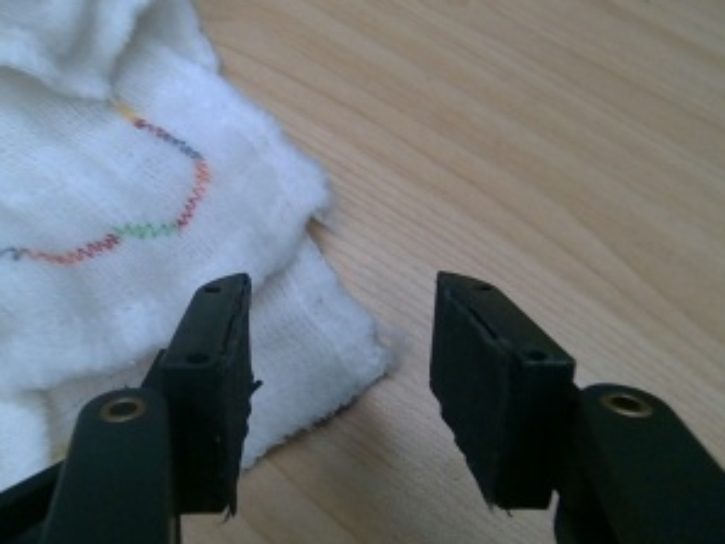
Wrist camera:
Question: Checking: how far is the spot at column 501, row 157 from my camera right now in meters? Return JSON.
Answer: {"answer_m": 0.173}

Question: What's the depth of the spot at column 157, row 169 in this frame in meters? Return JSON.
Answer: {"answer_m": 0.135}

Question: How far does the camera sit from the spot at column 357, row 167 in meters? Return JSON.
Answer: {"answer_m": 0.161}

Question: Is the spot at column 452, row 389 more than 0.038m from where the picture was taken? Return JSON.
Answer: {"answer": true}

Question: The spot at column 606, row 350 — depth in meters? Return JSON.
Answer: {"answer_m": 0.149}

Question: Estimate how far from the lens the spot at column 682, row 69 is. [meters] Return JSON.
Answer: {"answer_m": 0.207}

